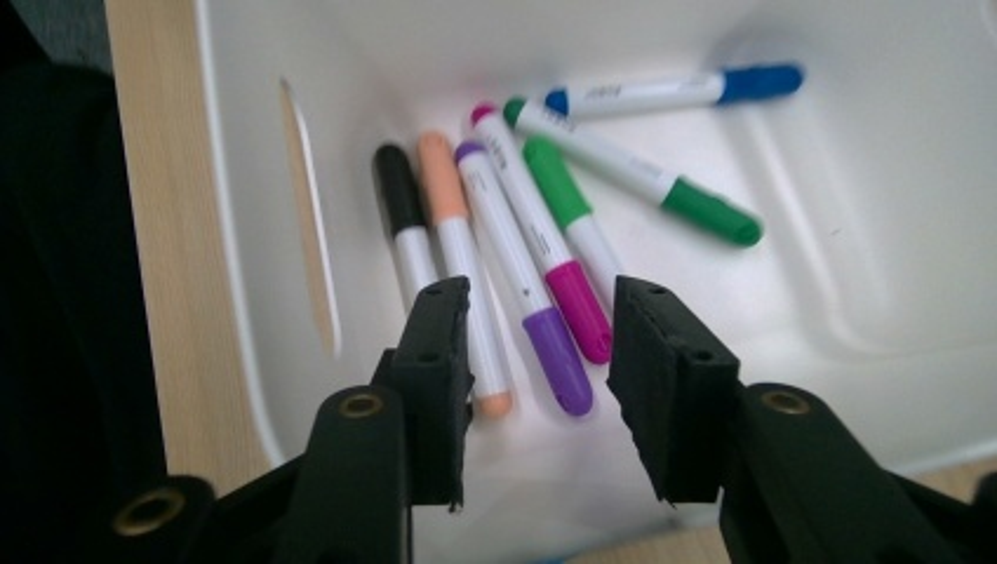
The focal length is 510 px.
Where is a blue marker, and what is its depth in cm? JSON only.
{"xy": [748, 83], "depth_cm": 25.4}
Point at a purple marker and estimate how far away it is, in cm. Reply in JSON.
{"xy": [544, 327], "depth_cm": 22.2}
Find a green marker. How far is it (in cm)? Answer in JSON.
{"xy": [659, 184], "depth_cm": 24.3}
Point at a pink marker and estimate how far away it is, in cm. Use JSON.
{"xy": [563, 271], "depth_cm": 22.5}
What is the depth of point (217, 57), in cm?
10.5
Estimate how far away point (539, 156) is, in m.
0.243
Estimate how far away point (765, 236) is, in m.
0.254
